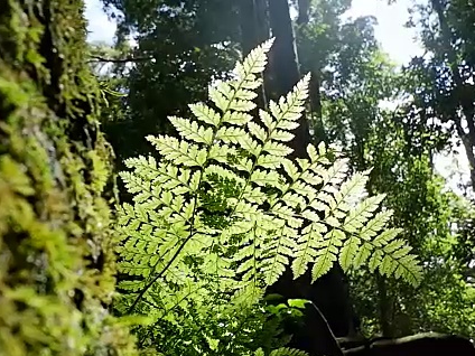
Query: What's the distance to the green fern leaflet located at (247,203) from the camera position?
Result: 70.8 centimeters.
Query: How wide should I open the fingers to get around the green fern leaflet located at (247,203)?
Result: Looks like 18.4 centimeters.
